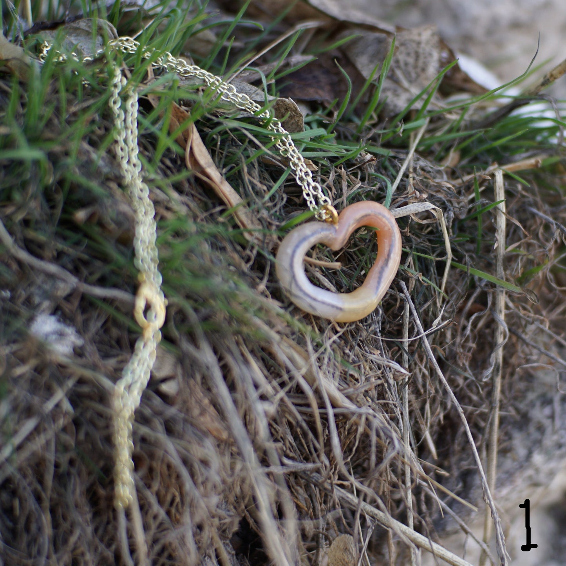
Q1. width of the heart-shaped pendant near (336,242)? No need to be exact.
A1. 3 cm

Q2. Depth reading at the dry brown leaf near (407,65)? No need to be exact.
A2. 23 cm

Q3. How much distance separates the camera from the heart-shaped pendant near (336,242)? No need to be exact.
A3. 18 cm

